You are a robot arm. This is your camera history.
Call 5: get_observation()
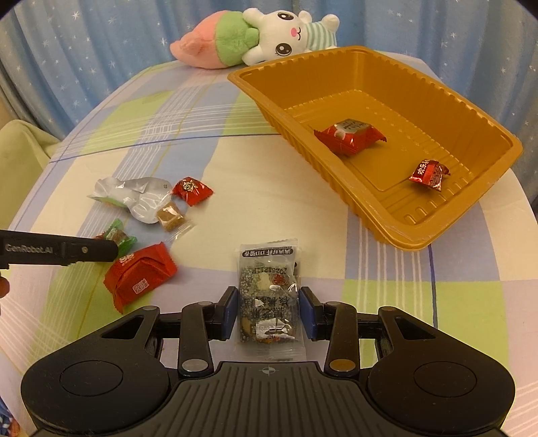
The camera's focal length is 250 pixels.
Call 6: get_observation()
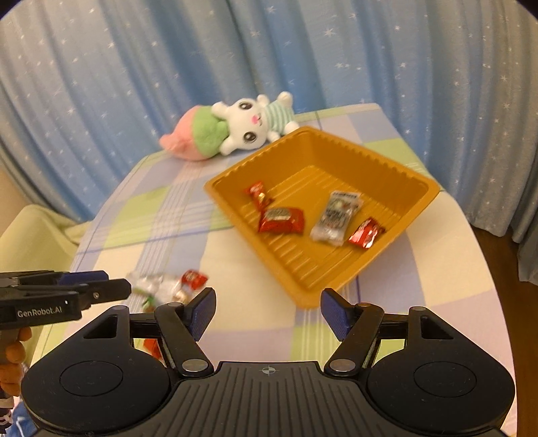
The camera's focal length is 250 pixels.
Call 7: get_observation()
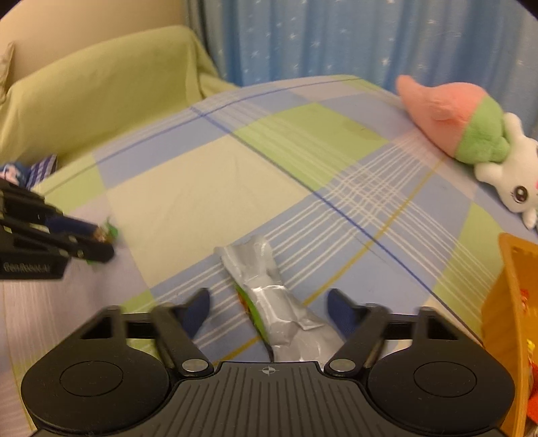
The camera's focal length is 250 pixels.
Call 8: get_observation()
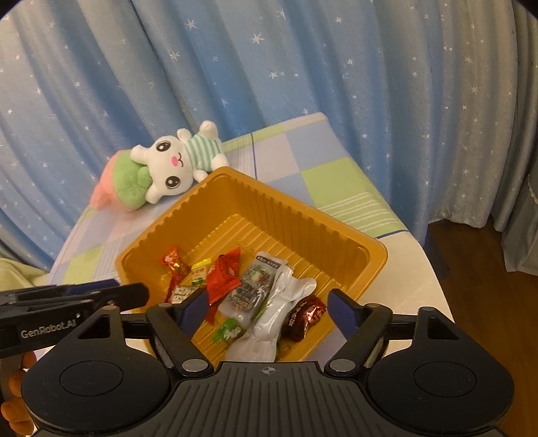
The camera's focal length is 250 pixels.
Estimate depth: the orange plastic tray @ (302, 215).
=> around 24.9 cm
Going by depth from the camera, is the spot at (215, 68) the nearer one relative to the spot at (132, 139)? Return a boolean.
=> true
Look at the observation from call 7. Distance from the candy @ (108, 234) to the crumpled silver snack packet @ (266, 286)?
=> around 14.5 cm
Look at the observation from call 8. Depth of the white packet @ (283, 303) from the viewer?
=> around 23.7 cm
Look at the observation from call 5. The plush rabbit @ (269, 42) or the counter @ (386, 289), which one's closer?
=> the counter
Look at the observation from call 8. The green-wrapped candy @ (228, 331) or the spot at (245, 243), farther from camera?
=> the spot at (245, 243)
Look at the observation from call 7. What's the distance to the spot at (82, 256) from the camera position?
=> around 15.1 cm
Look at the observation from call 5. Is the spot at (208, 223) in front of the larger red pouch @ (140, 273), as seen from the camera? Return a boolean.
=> false
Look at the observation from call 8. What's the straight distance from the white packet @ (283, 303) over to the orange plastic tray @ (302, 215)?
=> around 8.8 cm
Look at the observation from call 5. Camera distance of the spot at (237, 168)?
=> around 25.5 cm
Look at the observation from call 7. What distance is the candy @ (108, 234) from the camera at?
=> around 18.4 cm
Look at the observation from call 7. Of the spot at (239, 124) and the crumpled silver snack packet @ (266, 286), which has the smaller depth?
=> the crumpled silver snack packet @ (266, 286)
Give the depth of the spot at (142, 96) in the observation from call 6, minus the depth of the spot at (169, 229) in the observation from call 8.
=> 34.9 cm
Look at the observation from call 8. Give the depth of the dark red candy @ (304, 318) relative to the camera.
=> around 22.4 cm
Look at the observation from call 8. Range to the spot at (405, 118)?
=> around 61.2 cm
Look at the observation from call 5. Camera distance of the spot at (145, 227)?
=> around 22.9 cm
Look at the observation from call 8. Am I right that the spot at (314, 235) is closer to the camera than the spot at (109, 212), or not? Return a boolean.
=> true
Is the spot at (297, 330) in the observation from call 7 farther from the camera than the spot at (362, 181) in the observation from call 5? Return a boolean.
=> false
